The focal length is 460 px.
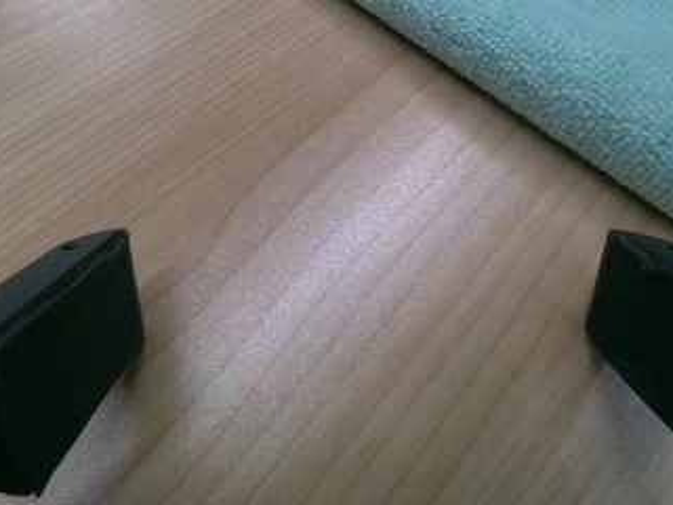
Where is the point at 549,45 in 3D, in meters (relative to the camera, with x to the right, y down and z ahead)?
(0.052, -0.050, 0.110)

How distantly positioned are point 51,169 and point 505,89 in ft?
0.374

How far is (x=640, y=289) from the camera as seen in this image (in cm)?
7.3

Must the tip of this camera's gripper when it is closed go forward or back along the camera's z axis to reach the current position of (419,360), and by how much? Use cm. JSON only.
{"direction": "back", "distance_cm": 1.8}

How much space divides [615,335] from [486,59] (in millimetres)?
73

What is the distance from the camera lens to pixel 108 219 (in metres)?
0.105

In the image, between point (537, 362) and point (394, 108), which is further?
point (394, 108)

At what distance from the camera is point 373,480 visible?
0.085m

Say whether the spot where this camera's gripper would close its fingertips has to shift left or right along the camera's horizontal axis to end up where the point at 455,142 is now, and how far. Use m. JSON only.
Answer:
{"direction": "right", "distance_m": 0.021}

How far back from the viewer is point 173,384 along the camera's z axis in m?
0.091

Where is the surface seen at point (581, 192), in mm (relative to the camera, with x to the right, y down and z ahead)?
(59, -14, 110)

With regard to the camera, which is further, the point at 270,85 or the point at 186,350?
the point at 270,85

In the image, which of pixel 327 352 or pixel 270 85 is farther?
pixel 270 85

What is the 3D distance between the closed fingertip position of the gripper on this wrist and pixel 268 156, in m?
0.037

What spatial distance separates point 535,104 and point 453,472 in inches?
3.40

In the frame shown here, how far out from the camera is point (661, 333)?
7.0cm

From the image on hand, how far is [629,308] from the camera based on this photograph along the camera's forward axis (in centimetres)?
7.6

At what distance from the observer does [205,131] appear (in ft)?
0.378

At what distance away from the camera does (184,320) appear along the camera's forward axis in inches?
3.79

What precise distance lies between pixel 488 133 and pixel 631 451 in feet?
0.251

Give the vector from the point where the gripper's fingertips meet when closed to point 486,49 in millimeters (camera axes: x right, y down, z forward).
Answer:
(28, -53, 2)

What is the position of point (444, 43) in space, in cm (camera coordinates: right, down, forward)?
(2.8, -5.5, 11.9)

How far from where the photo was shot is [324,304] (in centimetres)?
9.8

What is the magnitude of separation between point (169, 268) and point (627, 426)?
100mm

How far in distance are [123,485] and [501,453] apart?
72 millimetres
